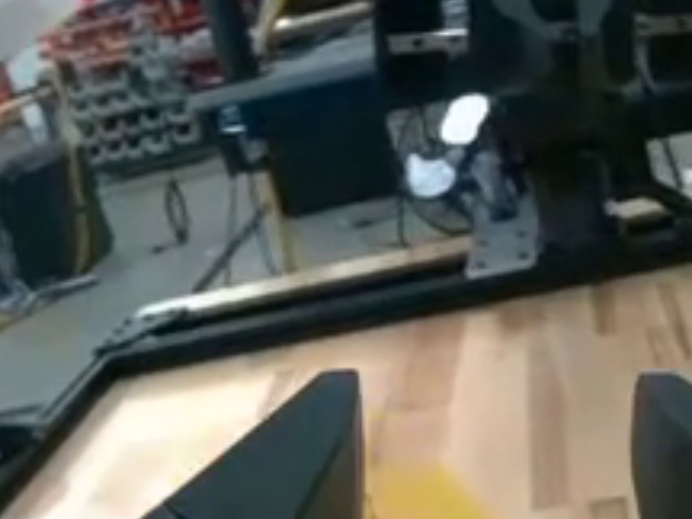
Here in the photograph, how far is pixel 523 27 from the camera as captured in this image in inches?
20.60

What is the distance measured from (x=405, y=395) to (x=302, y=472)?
1.809 feet

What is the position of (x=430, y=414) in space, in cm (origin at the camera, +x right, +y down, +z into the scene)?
(4.9, 8.8, 59.3)

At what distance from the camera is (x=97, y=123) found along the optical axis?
4.59 m

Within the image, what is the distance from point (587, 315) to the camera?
66.7 centimetres

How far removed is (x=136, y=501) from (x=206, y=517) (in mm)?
542

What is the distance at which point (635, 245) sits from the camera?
2.325 feet

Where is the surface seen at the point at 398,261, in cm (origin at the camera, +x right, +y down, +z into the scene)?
(4.4, 0.1, 83.3)

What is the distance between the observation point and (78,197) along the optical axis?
4.46 meters

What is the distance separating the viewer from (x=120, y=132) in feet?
15.07

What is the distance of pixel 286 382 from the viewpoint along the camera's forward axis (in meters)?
0.70

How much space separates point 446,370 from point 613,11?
0.799 feet

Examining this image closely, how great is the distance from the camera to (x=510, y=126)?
705 mm

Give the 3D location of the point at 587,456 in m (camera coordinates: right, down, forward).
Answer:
(0.118, 0.096, 0.501)

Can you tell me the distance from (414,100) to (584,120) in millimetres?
179

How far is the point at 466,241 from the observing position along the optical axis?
81.7cm

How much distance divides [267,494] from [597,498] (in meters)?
0.41
